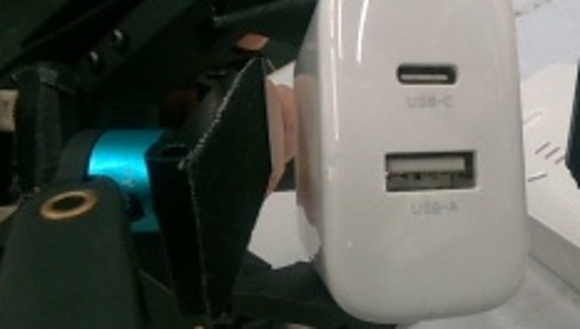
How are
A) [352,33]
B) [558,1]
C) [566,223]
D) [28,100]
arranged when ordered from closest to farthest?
1. [352,33]
2. [28,100]
3. [566,223]
4. [558,1]

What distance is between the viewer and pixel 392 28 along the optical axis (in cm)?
6.2

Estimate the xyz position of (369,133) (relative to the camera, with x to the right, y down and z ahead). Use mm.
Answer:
(9, -4, 63)

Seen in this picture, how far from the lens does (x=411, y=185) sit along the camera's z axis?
64 mm

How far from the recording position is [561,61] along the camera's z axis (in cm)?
32.4

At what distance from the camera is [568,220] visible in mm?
180

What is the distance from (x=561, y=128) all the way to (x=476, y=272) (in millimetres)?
187

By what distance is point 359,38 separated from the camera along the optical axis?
0.06 m

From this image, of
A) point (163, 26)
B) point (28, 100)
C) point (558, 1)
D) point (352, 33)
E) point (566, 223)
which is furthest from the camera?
point (558, 1)

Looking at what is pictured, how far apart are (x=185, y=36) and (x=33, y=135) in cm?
4.1

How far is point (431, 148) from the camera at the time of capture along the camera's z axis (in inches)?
2.46

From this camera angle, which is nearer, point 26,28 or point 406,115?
point 406,115

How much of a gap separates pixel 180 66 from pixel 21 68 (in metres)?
0.04

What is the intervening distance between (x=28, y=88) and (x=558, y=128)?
198mm

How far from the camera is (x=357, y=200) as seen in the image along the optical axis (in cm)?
6.3

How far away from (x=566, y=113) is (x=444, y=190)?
0.20 m

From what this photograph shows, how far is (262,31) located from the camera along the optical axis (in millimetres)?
98

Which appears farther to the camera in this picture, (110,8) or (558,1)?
(558,1)

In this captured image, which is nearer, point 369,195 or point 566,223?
point 369,195

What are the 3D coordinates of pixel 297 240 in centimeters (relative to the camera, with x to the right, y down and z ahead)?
(0.6, 4.3, 31.5)

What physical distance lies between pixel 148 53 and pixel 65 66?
1.09 inches

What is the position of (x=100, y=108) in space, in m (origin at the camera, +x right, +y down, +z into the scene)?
(-0.043, -0.013, 0.133)

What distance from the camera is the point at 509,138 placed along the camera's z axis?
6.4 cm
